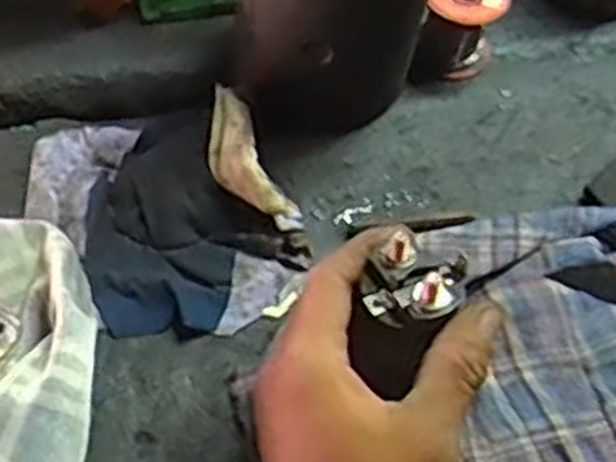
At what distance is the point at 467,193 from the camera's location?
0.554 m

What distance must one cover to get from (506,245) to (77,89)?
0.288m

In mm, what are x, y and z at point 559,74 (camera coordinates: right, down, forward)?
(166, -105, 621)

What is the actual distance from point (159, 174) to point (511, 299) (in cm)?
20.5

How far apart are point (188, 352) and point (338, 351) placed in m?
0.125

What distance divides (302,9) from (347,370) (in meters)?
0.207

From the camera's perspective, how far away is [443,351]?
1.237 ft

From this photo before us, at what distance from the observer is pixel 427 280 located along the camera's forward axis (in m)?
0.380

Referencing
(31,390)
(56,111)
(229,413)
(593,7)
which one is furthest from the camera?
(593,7)

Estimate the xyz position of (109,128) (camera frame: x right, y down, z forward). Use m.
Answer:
(-0.123, -0.063, 0.545)

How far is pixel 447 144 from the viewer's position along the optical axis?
0.578 meters

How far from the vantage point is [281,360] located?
0.377 metres

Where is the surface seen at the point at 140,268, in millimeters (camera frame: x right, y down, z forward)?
(-93, 21, 495)

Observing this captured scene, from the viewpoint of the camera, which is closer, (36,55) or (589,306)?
(589,306)

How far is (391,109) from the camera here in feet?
1.937

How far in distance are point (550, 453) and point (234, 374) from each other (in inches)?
6.18

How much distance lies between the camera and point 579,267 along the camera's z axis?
0.512 meters

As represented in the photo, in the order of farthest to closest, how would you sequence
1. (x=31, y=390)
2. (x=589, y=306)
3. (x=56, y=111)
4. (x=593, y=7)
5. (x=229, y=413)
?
(x=593, y=7) → (x=56, y=111) → (x=589, y=306) → (x=229, y=413) → (x=31, y=390)

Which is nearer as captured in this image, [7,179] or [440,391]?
[440,391]

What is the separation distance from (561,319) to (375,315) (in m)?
0.150

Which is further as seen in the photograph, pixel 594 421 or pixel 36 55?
pixel 36 55

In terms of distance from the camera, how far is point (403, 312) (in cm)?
38.8

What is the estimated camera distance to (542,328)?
1.637 ft
